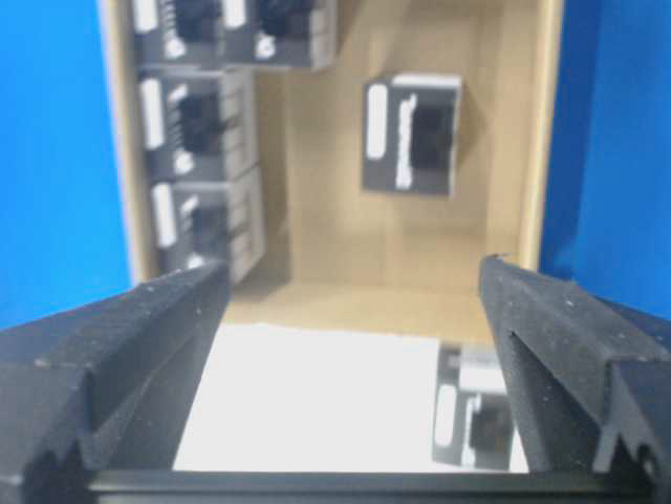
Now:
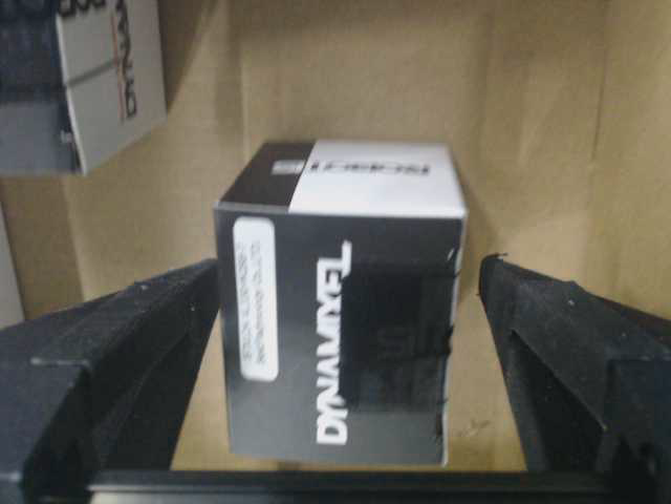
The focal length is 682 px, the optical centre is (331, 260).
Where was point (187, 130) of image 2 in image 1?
[345, 66]
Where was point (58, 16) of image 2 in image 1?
[315, 7]
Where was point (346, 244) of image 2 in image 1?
[413, 94]
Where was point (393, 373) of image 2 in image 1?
[429, 152]
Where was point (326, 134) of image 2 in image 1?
[407, 67]
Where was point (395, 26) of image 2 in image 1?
[441, 20]
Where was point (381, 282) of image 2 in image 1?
[426, 112]
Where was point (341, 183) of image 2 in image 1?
[413, 78]
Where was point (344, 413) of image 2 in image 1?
[409, 171]
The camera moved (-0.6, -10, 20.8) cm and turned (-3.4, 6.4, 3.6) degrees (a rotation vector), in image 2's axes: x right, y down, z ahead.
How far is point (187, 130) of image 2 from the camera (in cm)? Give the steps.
Match in image 1: (345, 66)
Lens distortion: small
Without the rotation = (345, 66) rotated by (3.4, -6.4, -3.6) degrees = (254, 22)
Shift in y = 22 - 130 = -108 px
Pixels from centre = 22 - 260 = -238 px
Depth = (focal length · move down - pixels from centre · move ahead) / shift = (682 · (-10) - (-238) · 20.8) / (-108) = (-6820 - (-4950.4)) / (-108) = -1869.6 / (-108) = 17.3 cm
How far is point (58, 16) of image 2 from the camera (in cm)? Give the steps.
Match in image 1: (315, 7)
Lens distortion: small
Without the rotation = (315, 7) rotated by (3.4, -6.4, -3.6) degrees = (219, -39)
Shift in x = 219 - 58 = 161 px
Pixels from centre = 219 - 331 = -112 px
Depth = (focal length · move right - pixels from centre · move ahead) / shift = (682 · (-0.6) - (-112) · 20.8) / 161 = (-409.2 - (-2329.6)) / 161 = 1920.4 / 161 = 11.9 cm
